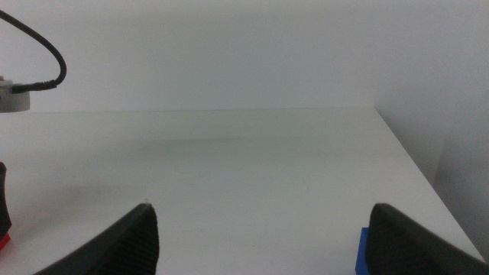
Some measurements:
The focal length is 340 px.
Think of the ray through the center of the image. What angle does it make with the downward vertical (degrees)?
62°

